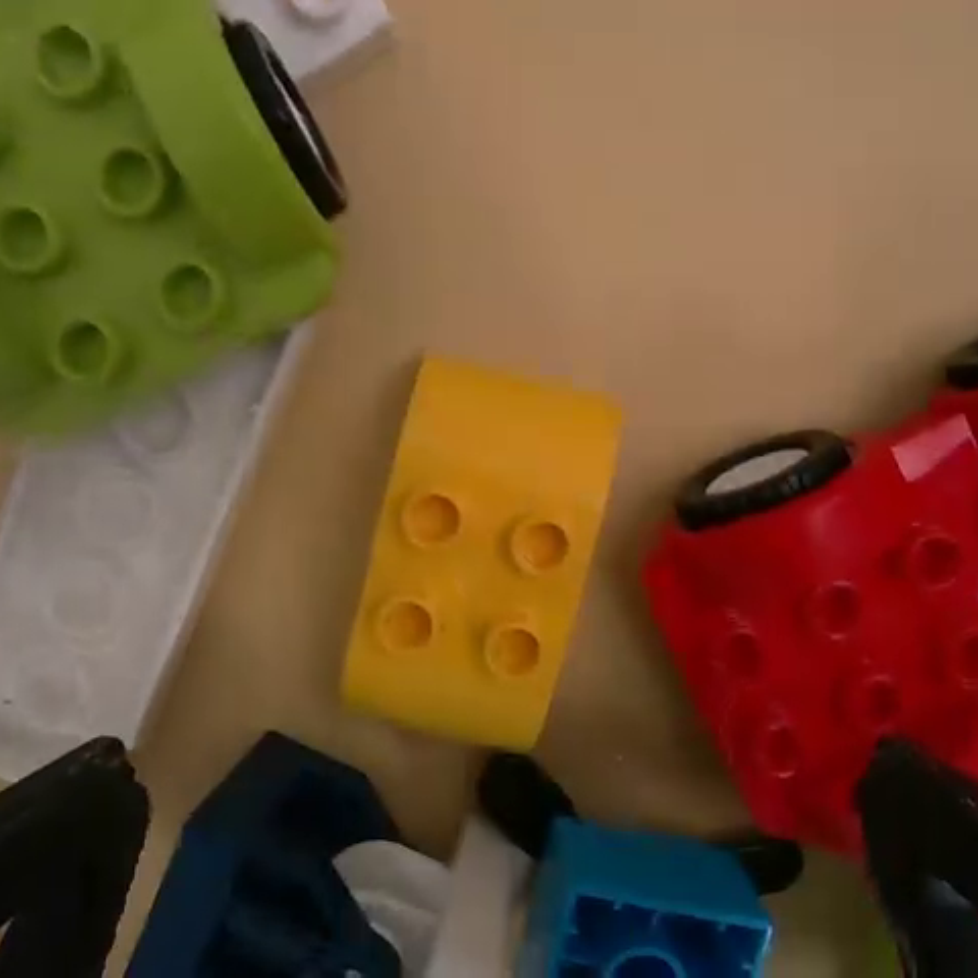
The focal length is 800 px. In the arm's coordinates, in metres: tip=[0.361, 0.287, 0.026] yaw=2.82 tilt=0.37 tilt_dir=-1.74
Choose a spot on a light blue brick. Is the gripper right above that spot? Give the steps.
Light blue brick: pixel (648, 905)
Going straight down, the gripper lands at: (505, 705)
Offset right in the picture ≈ 0.021 m
Offset up in the picture ≈ -0.026 m
Picture right, in the arm's axes = (cos(yaw), sin(yaw)) = (cos(2.82), sin(2.82)) = (-0.949, 0.316)
Picture up, in the arm's axes = (-sin(yaw), cos(yaw)) = (-0.316, -0.949)
Move = offset right × picture right + offset up × picture up = 0.021 × (-0.949, 0.316) + (-0.026) × (-0.316, -0.949) = (-0.012, 0.031) m
Target = tip + move = (0.361, 0.287) + (-0.012, 0.031) = (0.349, 0.318) m
Length of the move = √((-0.012)² + 0.031²) = 0.033 m
Lined up (within 0.02 m)? 0.033 ≥ 0.02, so no
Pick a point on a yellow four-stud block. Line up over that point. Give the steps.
Yellow four-stud block: pixel (485, 553)
Going straight down, the gripper lands at: (505, 705)
Offset right in the picture ≈ -0.003 m
Offset up in the picture ≈ 0.024 m
Picture right, in the arm's axes = (cos(yaw), sin(yaw)) = (cos(2.82), sin(2.82)) = (-0.949, 0.316)
Picture up, in the arm's axes = (-sin(yaw), cos(yaw)) = (-0.316, -0.949)
Move = offset right × picture right + offset up × picture up = -0.003 × (-0.949, 0.316) + 0.024 × (-0.316, -0.949) = (-0.005, -0.024) m
Target = tip + move = (0.361, 0.287) + (-0.005, -0.024) = (0.356, 0.263) m
Length of the move = √((-0.005)² + (-0.024)²) = 0.025 m
Lined up before the move (within 0.02 m)? 0.025 ≥ 0.02, so no
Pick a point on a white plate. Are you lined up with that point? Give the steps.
White plate: pixel (111, 553)
Going straight down, the gripper lands at: (505, 705)
Offset right in the picture ≈ -0.064 m
Offset up in the picture ≈ 0.023 m
Picture right, in the arm's axes = (cos(yaw), sin(yaw)) = (cos(2.82), sin(2.82)) = (-0.949, 0.316)
Picture up, in the arm's axes = (-sin(yaw), cos(yaw)) = (-0.316, -0.949)
Move = offset right × picture right + offset up × picture up = -0.064 × (-0.949, 0.316) + 0.023 × (-0.316, -0.949) = (0.053, -0.042) m
Target = tip + move = (0.361, 0.287) + (0.053, -0.042) = (0.414, 0.245) m
Length of the move = √(0.053² + (-0.042)²) = 0.068 m
Lined up (within 0.02 m)? 0.068 ≥ 0.02, so no
